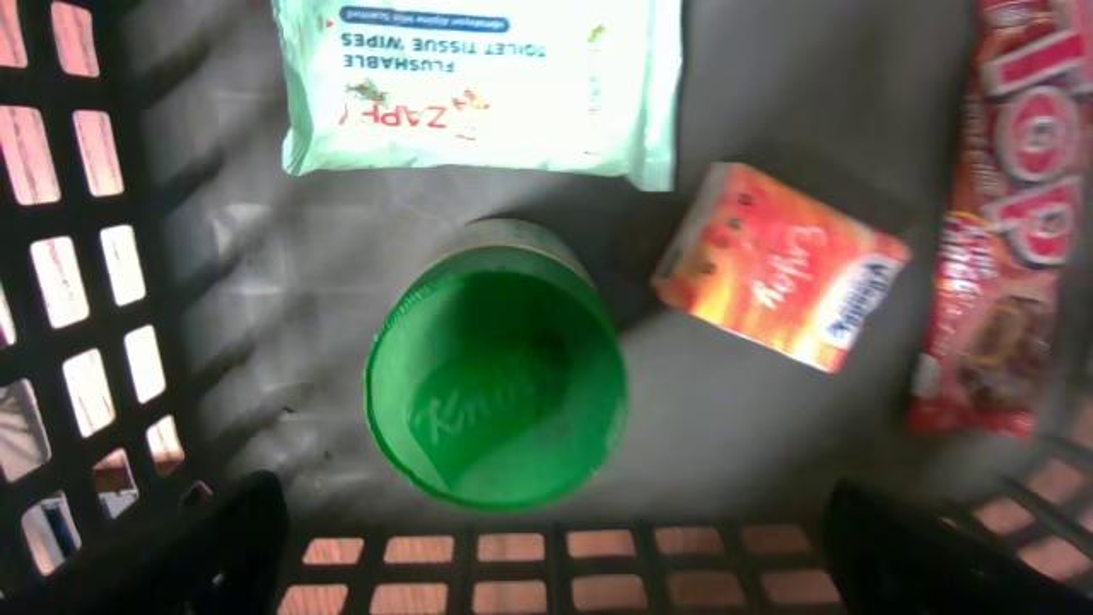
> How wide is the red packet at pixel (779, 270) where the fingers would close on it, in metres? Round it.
0.05 metres
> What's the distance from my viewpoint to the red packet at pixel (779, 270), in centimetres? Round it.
19 centimetres
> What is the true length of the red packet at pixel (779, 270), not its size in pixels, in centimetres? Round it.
7 centimetres
